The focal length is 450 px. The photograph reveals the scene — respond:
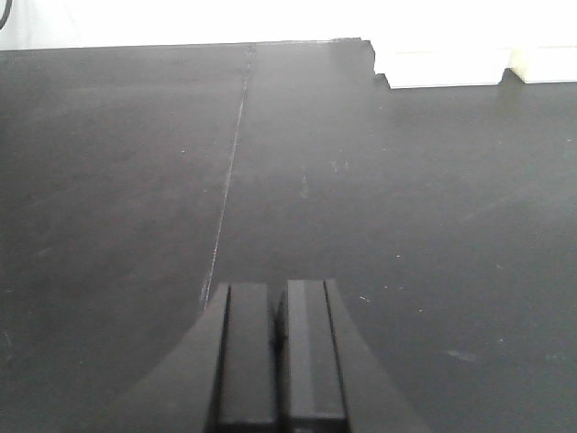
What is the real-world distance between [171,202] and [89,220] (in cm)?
6.6

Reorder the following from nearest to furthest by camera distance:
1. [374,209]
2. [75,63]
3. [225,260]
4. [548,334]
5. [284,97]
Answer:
[548,334]
[225,260]
[374,209]
[284,97]
[75,63]

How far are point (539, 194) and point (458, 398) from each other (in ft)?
0.689

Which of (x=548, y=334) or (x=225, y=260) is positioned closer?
(x=548, y=334)

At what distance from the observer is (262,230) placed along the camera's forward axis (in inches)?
13.92

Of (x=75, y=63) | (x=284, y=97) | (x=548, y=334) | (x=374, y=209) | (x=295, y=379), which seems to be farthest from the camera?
(x=75, y=63)

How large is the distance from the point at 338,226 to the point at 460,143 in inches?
6.90

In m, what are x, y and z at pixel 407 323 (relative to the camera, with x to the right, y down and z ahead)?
(0.072, 0.065, 0.282)

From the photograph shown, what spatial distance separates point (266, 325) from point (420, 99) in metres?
0.483

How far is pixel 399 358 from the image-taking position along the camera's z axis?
263 millimetres

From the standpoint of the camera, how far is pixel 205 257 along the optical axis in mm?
332

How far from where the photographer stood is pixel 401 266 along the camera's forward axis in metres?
0.320

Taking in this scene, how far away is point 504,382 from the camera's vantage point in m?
0.251

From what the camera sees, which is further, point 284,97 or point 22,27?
point 22,27

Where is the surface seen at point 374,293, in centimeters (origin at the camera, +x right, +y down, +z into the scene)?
(5.6, 5.0, 30.1)

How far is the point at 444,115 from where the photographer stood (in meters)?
0.492

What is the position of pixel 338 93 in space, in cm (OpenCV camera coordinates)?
(6.0, -15.1, 55.1)

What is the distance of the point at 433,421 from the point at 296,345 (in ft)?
0.604

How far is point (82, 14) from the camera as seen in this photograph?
2.254 feet

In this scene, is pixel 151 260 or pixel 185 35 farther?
pixel 185 35

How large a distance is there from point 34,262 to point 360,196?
25.7cm

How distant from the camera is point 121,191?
0.402 meters

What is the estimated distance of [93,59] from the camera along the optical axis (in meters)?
0.674
